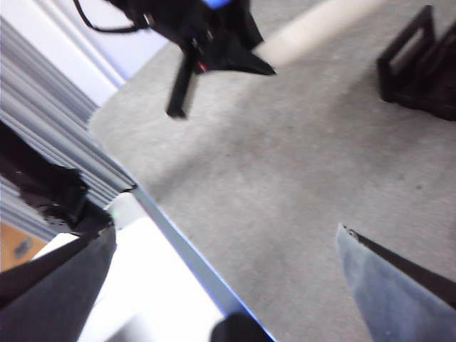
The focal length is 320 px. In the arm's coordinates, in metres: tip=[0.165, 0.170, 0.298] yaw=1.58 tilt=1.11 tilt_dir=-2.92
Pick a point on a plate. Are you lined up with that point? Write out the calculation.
Plate: at (320, 26)
Where the gripper would land if it went straight down: below the picture
Gap right in the picture ~ 0.066 m
Gap up in the picture ~ 0.267 m
Picture right, in the arm's axes = (cos(yaw), sin(yaw)) = (cos(1.58), sin(1.58)) = (-0.009, 1.000)
Picture up, in the arm's axes = (-sin(yaw), cos(yaw)) = (-1.000, -0.009)
Move = gap right * picture right + gap up * picture up = 0.066 * (-0.009, 1.000) + 0.267 * (-1.000, -0.009) = (-0.268, 0.064) m
New position = tip + move = (0.165, 0.170) + (-0.268, 0.064) = (-0.103, 0.234) m
Length of the move = sqrt((-0.268)**2 + 0.064**2) = 0.276 m
Lined up (within 0.02 m)? 0.276 >= 0.02, so no
